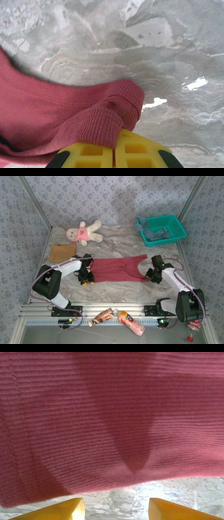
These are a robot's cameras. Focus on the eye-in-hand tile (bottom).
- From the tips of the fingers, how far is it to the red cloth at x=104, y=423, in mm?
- Roughly 52mm
